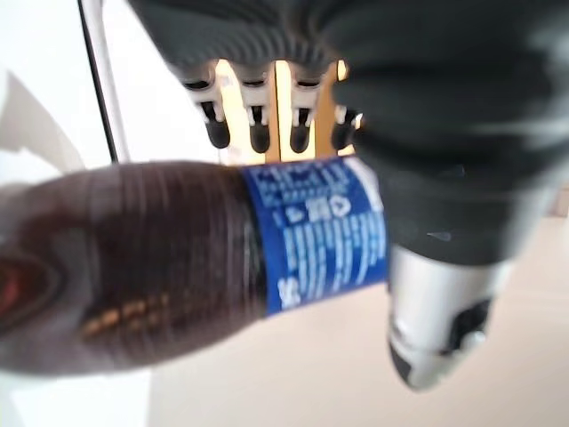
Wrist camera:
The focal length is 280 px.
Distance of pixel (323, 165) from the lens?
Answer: approximately 4.1 inches
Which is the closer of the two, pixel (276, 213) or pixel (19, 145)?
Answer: pixel (276, 213)
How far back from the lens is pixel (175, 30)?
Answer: approximately 3.0 inches
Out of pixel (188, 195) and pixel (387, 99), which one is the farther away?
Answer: pixel (188, 195)
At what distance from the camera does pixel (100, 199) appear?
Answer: approximately 3.0 inches
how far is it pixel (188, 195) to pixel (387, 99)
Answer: approximately 2.4 inches
